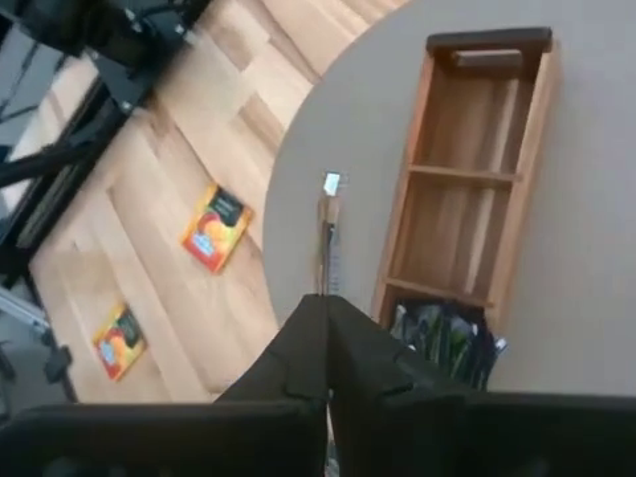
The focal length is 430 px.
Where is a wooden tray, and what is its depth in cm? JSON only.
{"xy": [490, 73], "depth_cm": 29.2}
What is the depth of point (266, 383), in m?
0.062
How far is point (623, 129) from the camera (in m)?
0.264
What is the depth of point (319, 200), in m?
0.373
